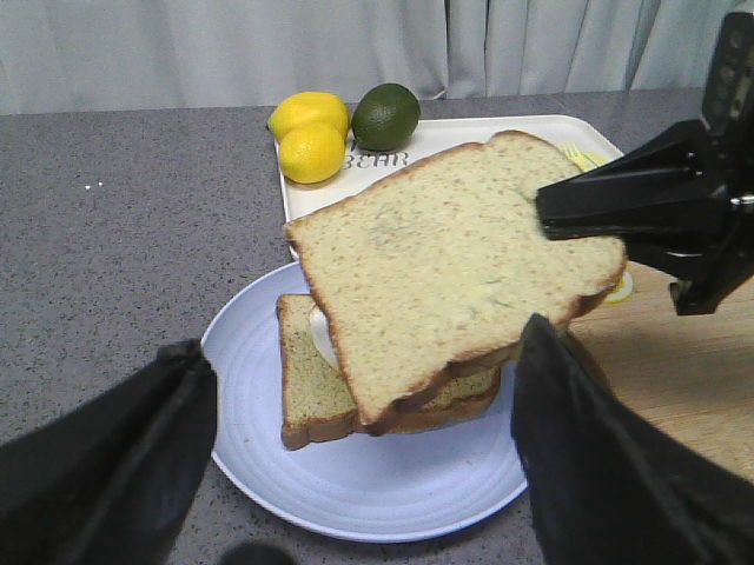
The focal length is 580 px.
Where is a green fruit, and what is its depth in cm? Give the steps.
Pixel: (385, 117)
Edges: (369, 150), (401, 86)
Span in the image = √((401 − 369)² + (150 − 86)²) = 72 px
Real span ≈ 7.6 cm
Depth = focal length × real span ÷ span in the image = 580 × 7.6 ÷ 72 = 61.2 cm
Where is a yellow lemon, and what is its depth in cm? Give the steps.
Pixel: (312, 150)
Edges: (280, 163), (344, 142)
Span in the image = √((344 − 280)² + (163 − 142)²) = 67 px
Real span ≈ 6.7 cm
Depth = focal length × real span ÷ span in the image = 580 × 6.7 ÷ 67 = 58.0 cm
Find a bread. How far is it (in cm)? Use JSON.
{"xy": [430, 267], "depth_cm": 26.6}
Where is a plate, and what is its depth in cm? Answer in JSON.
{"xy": [394, 487], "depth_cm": 32.3}
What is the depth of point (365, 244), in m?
0.28
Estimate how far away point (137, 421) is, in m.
0.08
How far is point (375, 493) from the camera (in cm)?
31.9
